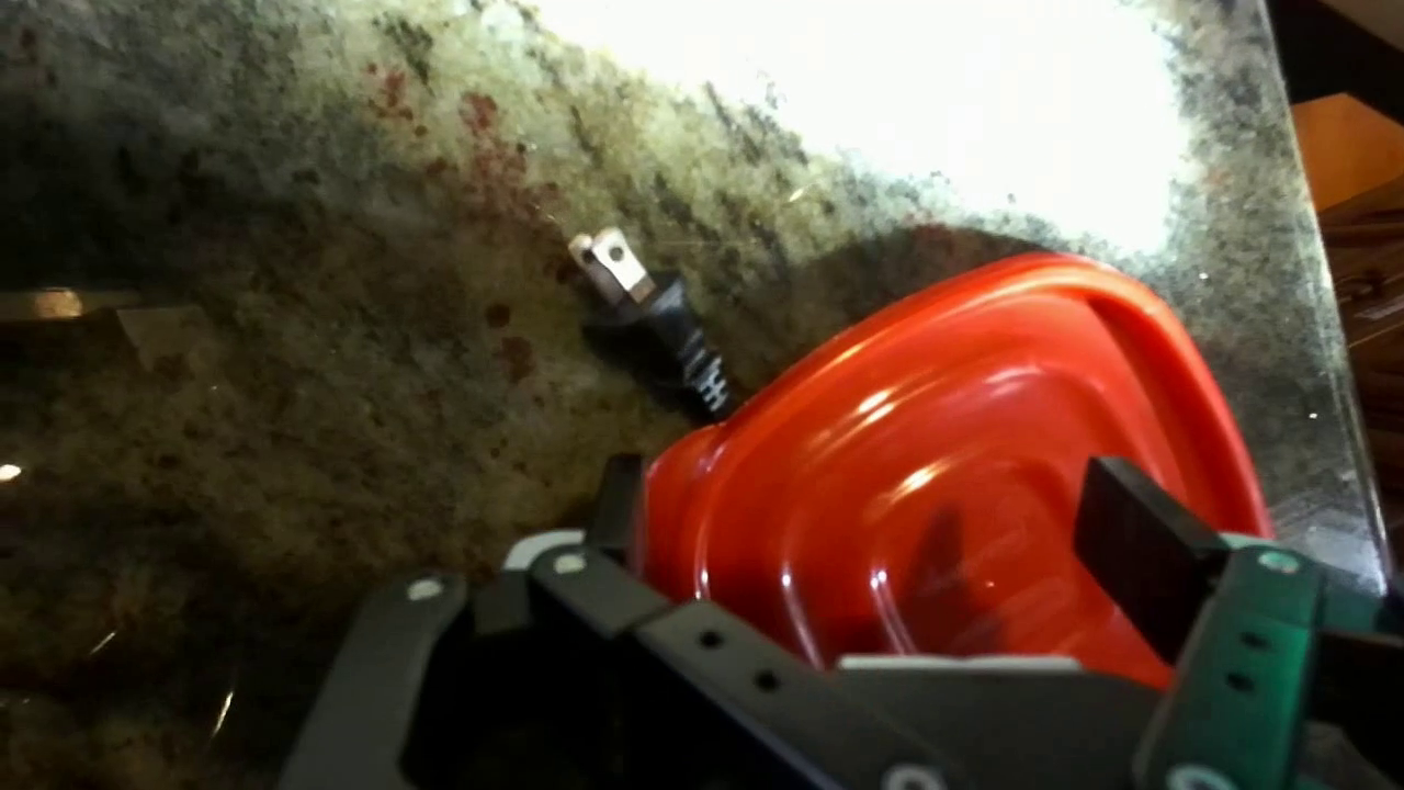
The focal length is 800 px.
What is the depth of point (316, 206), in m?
0.18
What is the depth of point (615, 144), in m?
0.19
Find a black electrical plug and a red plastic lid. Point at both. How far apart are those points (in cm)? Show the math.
Black electrical plug: pixel (645, 330), depth ≈ 17.8 cm
Red plastic lid: pixel (860, 511), depth ≈ 20.4 cm
Difference in the image plane ≈ 6.8 cm
Depth difference = 20.4 - 17.8 = 2.6 cm
Total distance = sqrt(difference in the image plane^2 + depth difference^2) = sqrt(6.8^2 + 2.6^2) = 7.3 cm
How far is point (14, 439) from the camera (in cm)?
17.9
